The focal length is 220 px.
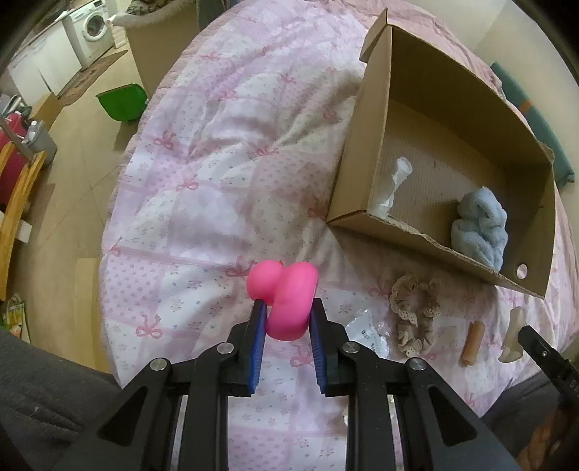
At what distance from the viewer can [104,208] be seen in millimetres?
650

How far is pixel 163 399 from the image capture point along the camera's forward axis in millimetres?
51

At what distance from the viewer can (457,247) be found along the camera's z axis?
0.627 ft

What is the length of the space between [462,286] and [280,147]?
0.257 meters

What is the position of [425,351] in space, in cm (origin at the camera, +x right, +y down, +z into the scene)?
(13.5, 10.3, 16.8)

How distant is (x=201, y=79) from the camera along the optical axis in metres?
0.195

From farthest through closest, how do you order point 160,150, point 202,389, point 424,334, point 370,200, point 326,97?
point 326,97 > point 160,150 > point 424,334 > point 370,200 > point 202,389

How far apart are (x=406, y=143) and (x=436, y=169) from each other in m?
0.048

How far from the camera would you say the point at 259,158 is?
20.3cm

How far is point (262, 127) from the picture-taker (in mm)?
216

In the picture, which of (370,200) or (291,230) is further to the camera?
(291,230)

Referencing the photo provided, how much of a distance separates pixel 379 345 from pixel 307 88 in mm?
304

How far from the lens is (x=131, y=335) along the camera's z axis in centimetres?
13.2

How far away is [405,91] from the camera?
18.0cm

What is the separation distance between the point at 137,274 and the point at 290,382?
152mm

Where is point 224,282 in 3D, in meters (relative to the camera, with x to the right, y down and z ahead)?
(-0.049, 0.029, 0.170)

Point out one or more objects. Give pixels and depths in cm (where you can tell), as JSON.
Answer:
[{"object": "blue cloth", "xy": [481, 228]}, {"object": "orange soft cylinder", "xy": [472, 342]}, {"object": "pink quilt", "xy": [216, 180], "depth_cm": 18.4}, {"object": "washing machine", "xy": [94, 26]}, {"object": "clear plastic wrapper", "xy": [367, 330]}, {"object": "box", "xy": [366, 144], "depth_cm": 13.0}]

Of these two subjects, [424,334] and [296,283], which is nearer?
[296,283]
